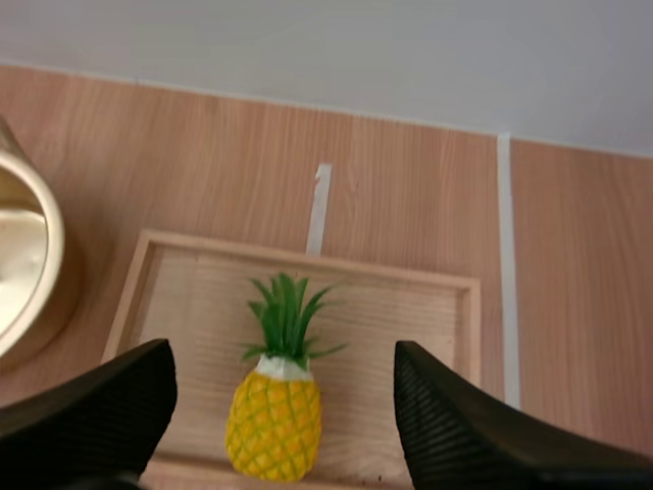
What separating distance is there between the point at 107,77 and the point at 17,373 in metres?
0.26

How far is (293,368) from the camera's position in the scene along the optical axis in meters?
0.24

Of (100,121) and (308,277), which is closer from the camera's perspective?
(308,277)

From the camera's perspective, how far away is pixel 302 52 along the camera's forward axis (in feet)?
1.00

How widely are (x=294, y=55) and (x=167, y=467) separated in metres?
0.31

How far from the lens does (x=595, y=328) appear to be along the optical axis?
321mm

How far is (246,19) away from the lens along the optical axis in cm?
28.1

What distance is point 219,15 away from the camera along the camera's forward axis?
0.28 meters

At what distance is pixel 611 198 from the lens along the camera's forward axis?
0.36 m

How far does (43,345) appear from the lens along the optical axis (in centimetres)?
27.9

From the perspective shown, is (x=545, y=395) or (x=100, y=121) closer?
(x=545, y=395)

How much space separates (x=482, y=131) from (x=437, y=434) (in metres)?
0.35

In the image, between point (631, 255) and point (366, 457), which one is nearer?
point (366, 457)

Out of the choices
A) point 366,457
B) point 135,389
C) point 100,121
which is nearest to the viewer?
point 135,389

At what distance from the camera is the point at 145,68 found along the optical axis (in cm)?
34.6

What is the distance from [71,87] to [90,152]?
7.3cm

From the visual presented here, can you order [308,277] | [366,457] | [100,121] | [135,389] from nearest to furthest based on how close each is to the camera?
[135,389] → [366,457] → [308,277] → [100,121]

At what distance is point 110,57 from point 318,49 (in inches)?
7.23

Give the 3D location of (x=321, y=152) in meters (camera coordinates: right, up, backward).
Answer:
(-0.006, 0.087, -0.355)

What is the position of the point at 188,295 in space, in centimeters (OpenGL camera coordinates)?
(-10.7, -3.5, -29.9)

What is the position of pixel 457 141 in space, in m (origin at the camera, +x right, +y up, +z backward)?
(0.120, 0.101, -0.369)

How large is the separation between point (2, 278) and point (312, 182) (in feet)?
0.83

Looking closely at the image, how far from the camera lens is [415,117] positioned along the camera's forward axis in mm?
369
